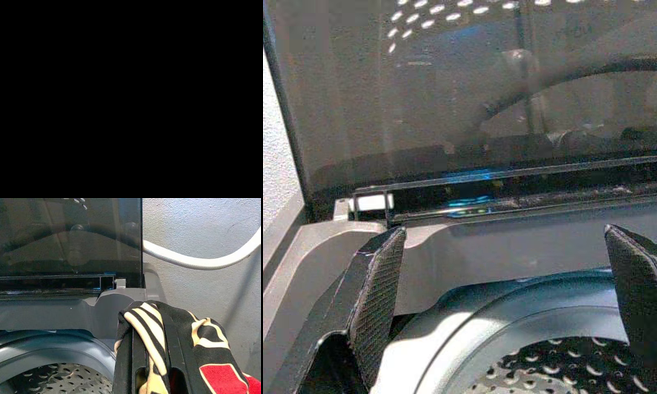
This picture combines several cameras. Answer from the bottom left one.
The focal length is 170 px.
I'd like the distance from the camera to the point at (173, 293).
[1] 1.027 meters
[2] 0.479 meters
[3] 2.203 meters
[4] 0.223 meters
[2] 0.479 meters
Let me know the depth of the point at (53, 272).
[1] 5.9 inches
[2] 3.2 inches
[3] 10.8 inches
[3] 10.8 inches
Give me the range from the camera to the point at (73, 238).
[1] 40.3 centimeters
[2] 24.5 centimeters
[2] 24.5 centimeters
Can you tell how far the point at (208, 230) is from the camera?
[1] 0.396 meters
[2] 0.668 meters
[1] 0.396 meters
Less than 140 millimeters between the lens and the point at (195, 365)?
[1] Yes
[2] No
[1] Yes
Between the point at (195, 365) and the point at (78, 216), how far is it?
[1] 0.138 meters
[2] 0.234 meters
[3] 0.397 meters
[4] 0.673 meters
[2] 0.234 meters
